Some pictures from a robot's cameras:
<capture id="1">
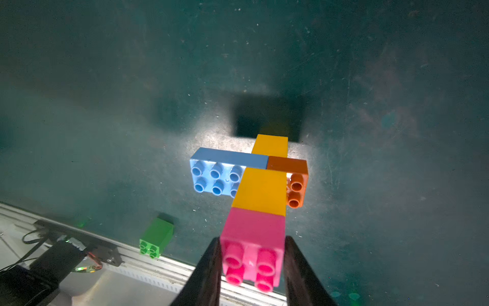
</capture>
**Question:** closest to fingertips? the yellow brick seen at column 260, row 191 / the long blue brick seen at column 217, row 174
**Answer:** yellow brick

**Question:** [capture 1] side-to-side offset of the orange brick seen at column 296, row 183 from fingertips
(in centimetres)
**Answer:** right 3.8

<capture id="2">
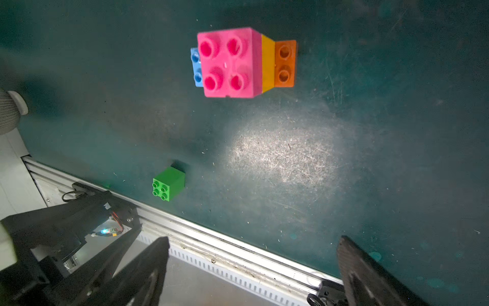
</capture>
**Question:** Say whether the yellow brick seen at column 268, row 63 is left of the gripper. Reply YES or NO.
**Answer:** NO.

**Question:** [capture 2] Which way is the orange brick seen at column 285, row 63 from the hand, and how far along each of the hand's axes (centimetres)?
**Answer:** right 3.0, up 8.5, forward 9.0

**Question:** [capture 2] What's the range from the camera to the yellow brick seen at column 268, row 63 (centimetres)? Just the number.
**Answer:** 11.9

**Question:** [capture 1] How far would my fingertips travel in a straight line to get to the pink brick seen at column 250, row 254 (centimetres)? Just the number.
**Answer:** 0.8

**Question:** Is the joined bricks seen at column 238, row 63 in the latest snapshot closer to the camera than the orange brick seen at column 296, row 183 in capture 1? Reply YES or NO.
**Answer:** YES.

